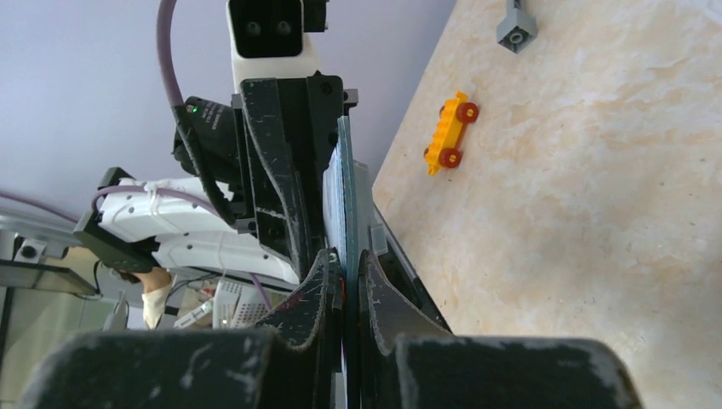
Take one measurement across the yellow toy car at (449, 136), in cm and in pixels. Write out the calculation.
True size: about 11.4 cm
Edge pixels: (435, 173), (466, 95)
Apparent size = sqrt((466 - 435)^2 + (173 - 95)^2) = 84 px
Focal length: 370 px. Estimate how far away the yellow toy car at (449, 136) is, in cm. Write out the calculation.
Depth = focal length * true size / apparent size = 370 * 11.4 / 84 = 50.2 cm
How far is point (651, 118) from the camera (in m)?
0.277
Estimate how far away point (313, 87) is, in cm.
21.7
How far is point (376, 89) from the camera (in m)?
0.741
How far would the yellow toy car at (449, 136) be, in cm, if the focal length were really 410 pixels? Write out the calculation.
Depth = focal length * true size / apparent size = 410 * 11.4 / 84 = 55.6 cm
